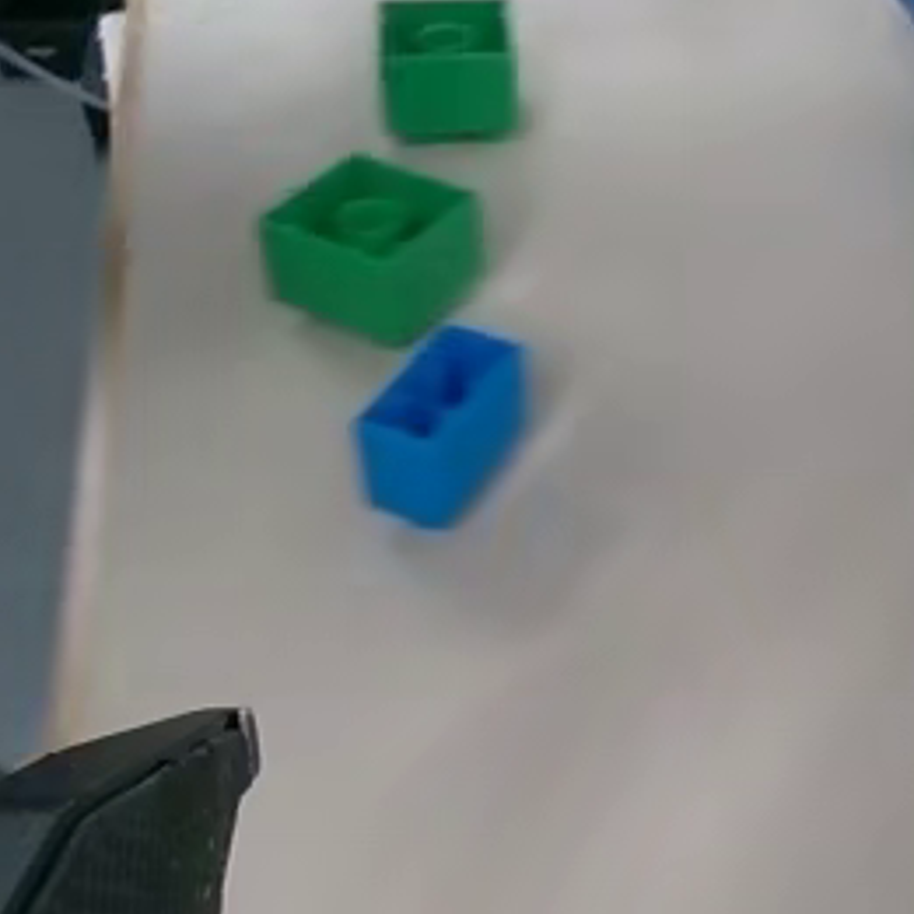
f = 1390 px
The small blue block at 442,428 length, in m? Just the number. Answer: 0.037
Quick one: is the green block at 379,246 under 0.08 m wide? Answer: Yep.
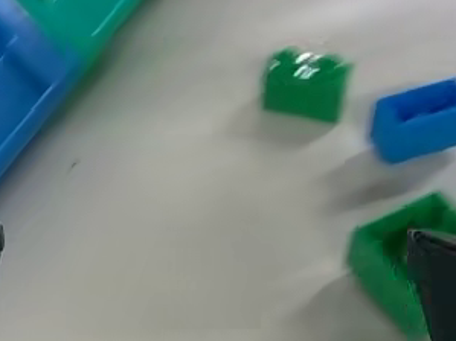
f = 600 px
Quick one: is the narrow green block at 304,81 under 0.01 m wide? Answer: Nope.
